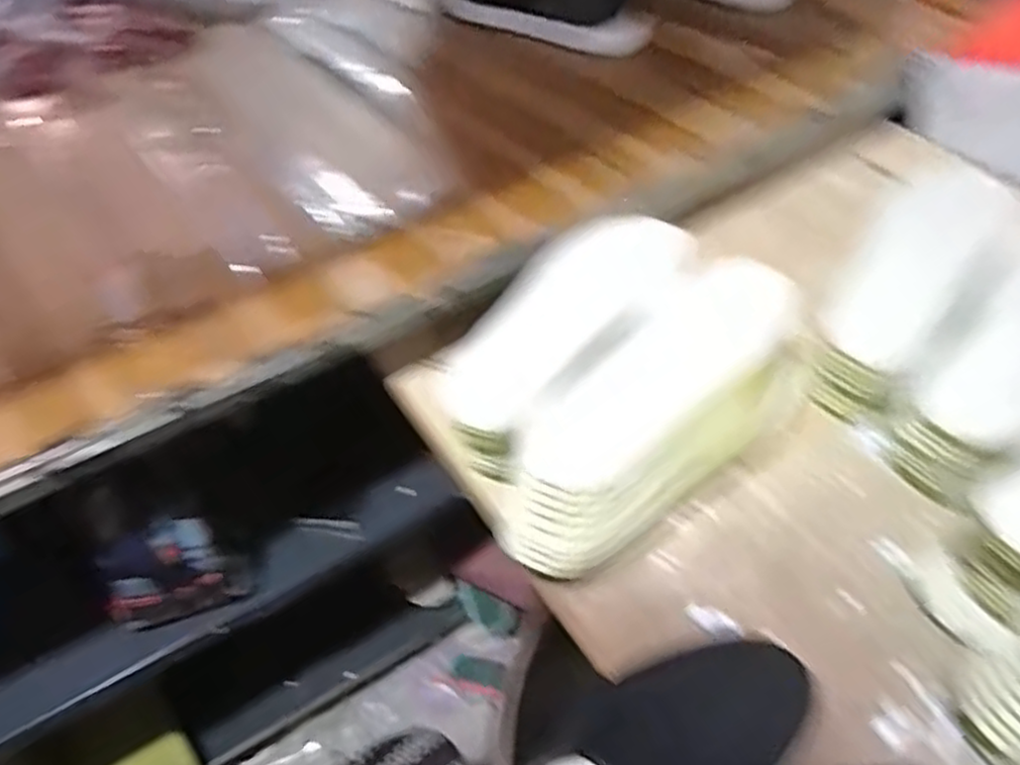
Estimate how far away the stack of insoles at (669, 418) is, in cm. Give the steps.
Edge pixels: (510, 554), (794, 286)
Real size ≈ 26.6 cm
Apparent size = √((794 − 510)² + (554 − 286)²) = 390 px
Focal length ≈ 740 px
Depth = focal length × real size / apparent size = 740 × 26.6 / 390 = 50.5 cm
